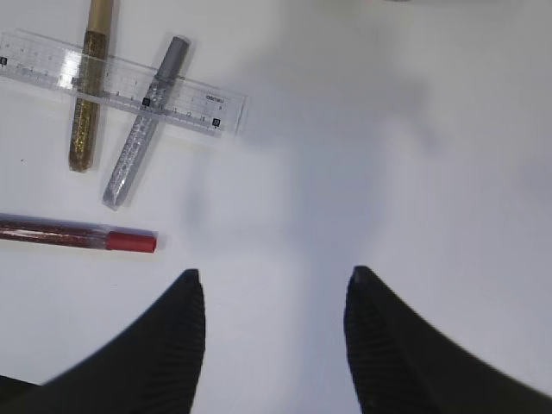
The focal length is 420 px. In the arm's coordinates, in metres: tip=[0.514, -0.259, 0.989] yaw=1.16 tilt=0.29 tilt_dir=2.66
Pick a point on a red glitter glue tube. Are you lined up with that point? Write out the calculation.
Red glitter glue tube: pixel (77, 234)
Spot straight below the gripper: (263, 189)
Offset right in the picture ~ -0.133 m
Offset up in the picture ~ -0.031 m
Picture right, in the arm's axes = (cos(yaw), sin(yaw)) = (cos(1.16), sin(1.16)) = (0.399, 0.917)
Picture up, in the arm's axes = (-sin(yaw), cos(yaw)) = (-0.917, 0.399)
Move = offset right * picture right + offset up * picture up = -0.133 * (0.399, 0.917) + (-0.031) * (-0.917, 0.399) = (-0.025, -0.134) m
New position = tip + move = (0.514, -0.259) + (-0.025, -0.134) = (0.489, -0.393) m
Length of the move = sqrt((-0.025)**2 + (-0.134)**2) = 0.136 m
Lined up (within 0.02 m)? 0.136 >= 0.02, so no
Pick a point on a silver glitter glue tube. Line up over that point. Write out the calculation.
Silver glitter glue tube: pixel (142, 134)
Spot straight below the gripper: (263, 189)
Offset right in the picture ~ -0.086 m
Offset up in the picture ~ 0.040 m
Picture right, in the arm's axes = (cos(yaw), sin(yaw)) = (cos(1.16), sin(1.16)) = (0.399, 0.917)
Picture up, in the arm's axes = (-sin(yaw), cos(yaw)) = (-0.917, 0.399)
Move = offset right * picture right + offset up * picture up = -0.086 * (0.399, 0.917) + 0.040 * (-0.917, 0.399) = (-0.071, -0.063) m
New position = tip + move = (0.514, -0.259) + (-0.071, -0.063) = (0.443, -0.322) m
Length of the move = sqrt((-0.071)**2 + (-0.063)**2) = 0.095 m
Lined up before moving (within 0.02 m)? 0.095 >= 0.02, so no
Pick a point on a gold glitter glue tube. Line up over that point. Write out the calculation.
Gold glitter glue tube: pixel (90, 96)
Spot straight below the gripper: (263, 189)
Offset right in the picture ~ -0.121 m
Offset up in the picture ~ 0.066 m
Picture right, in the arm's axes = (cos(yaw), sin(yaw)) = (cos(1.16), sin(1.16)) = (0.399, 0.917)
Picture up, in the arm's axes = (-sin(yaw), cos(yaw)) = (-0.917, 0.399)
Move = offset right * picture right + offset up * picture up = -0.121 * (0.399, 0.917) + 0.066 * (-0.917, 0.399) = (-0.109, -0.085) m
New position = tip + move = (0.514, -0.259) + (-0.109, -0.085) = (0.405, -0.344) m
Length of the move = sqrt((-0.109)**2 + (-0.085)**2) = 0.138 m
Lined up before moving (within 0.02 m)? 0.138 >= 0.02, so no
